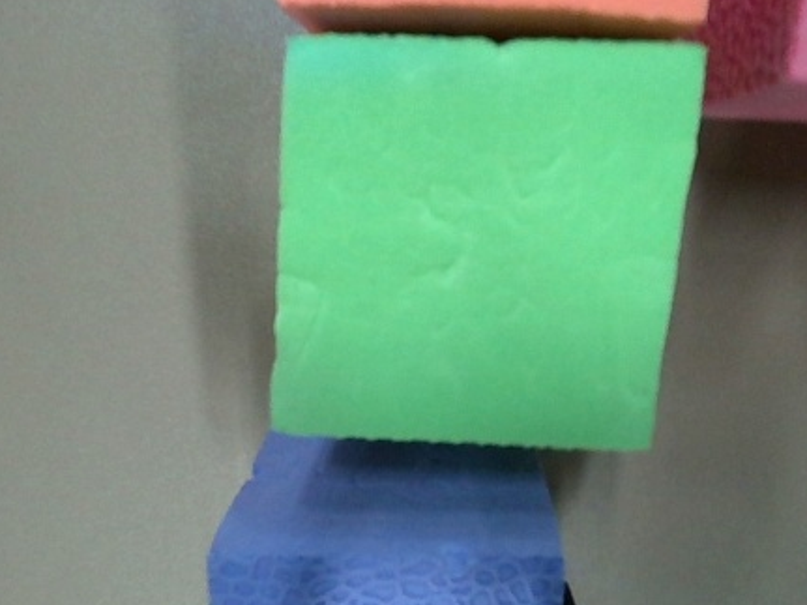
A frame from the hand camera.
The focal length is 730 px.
Operator: Taking depth into account, what's the distance between the purple block near (386, 577) and the green block near (482, 193)?
Robot: Approximately 6.1 cm
Operator: The green block near (482, 193): how wide?
Robot: Approximately 5.7 cm
